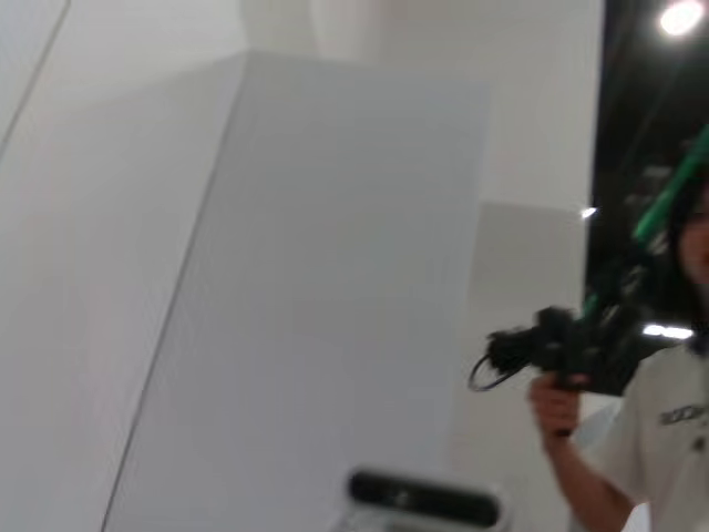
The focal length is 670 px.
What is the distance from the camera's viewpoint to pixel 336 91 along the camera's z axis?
1057 millimetres

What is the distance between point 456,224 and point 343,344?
238mm

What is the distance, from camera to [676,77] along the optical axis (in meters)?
3.852

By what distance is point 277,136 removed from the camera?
1025 millimetres

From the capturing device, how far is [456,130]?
3.353ft

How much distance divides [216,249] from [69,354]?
296mm

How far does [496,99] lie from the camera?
7.136ft

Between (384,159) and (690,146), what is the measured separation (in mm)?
3906

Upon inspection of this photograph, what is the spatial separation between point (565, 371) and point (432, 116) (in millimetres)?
431

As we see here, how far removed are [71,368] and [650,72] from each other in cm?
397.3

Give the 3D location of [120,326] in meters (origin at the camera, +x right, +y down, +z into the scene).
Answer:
(-0.264, 0.067, 0.789)

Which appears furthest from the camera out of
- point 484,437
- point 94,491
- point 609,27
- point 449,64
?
point 609,27

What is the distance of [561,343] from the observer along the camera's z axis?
1.010 m

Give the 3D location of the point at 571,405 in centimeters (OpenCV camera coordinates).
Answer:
(33.5, 20.4, 101.8)

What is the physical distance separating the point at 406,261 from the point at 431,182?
0.134 metres

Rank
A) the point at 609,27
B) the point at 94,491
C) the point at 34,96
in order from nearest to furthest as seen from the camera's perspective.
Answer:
the point at 34,96, the point at 94,491, the point at 609,27

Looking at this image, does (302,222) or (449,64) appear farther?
(449,64)

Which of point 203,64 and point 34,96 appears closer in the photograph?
point 34,96

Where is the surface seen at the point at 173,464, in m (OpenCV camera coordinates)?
(-0.212, 0.239, 0.829)

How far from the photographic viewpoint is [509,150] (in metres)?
2.078

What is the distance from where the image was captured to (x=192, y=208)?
0.945 metres

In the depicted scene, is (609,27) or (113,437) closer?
(113,437)

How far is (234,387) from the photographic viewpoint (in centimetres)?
86.6
